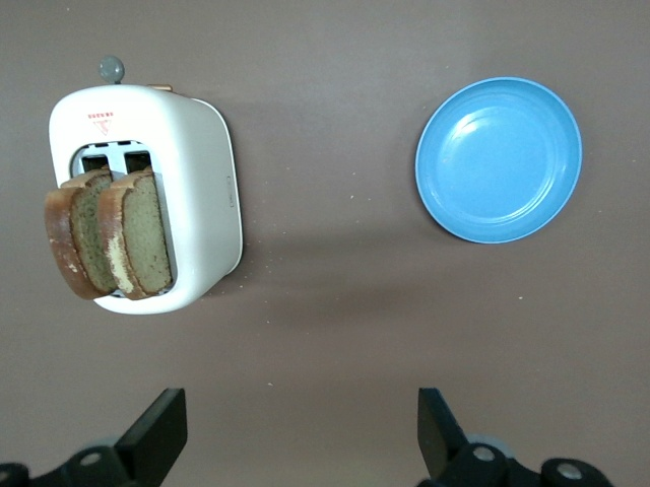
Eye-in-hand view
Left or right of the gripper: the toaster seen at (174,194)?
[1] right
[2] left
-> 2
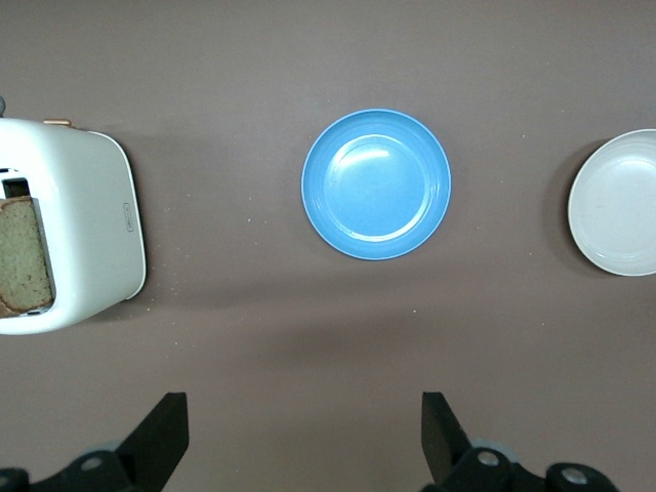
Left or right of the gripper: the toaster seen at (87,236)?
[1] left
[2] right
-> 1
